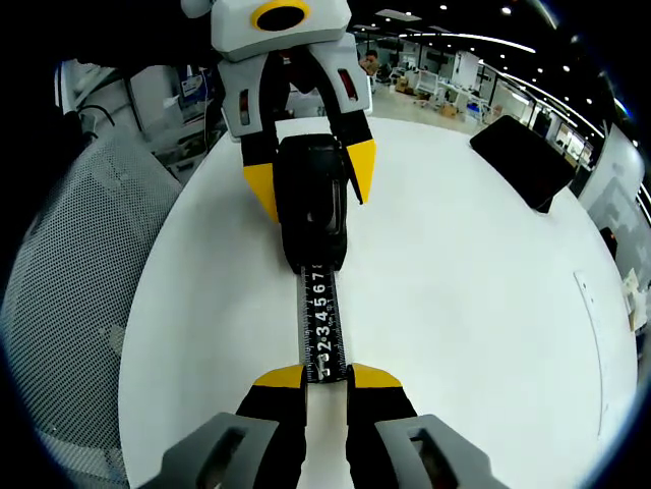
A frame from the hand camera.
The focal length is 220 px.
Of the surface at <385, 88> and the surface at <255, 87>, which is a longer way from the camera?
The surface at <385, 88>.

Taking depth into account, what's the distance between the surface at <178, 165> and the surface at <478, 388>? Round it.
167 cm.

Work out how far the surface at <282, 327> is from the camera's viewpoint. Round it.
14 cm.

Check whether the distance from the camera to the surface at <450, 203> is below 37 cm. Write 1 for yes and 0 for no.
1

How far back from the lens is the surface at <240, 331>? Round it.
14 cm.

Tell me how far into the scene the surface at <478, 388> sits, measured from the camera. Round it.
11 cm.

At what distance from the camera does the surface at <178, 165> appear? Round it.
111 cm.

